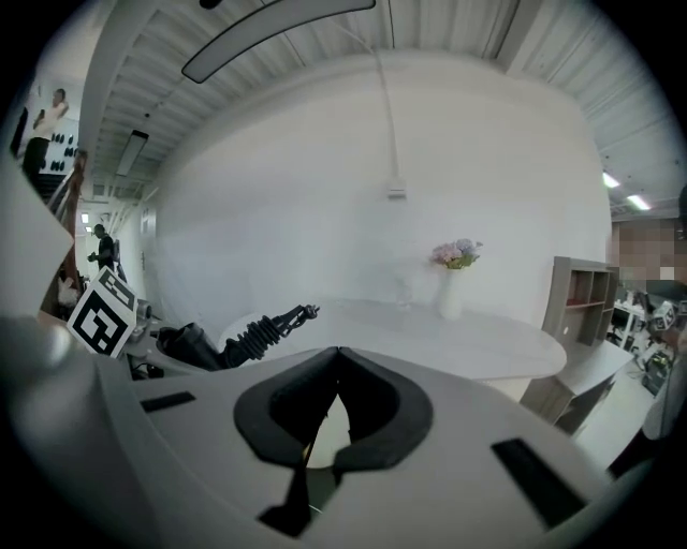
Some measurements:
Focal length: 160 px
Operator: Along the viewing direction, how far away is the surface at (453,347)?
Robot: 16 inches
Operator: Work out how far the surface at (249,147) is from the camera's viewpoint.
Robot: 37 inches
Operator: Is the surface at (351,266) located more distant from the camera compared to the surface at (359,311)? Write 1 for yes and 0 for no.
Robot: 1
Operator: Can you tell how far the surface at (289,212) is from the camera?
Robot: 35 inches
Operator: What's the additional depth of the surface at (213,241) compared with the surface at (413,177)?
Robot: 16 inches
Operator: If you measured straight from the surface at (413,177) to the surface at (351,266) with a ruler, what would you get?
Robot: 22 inches
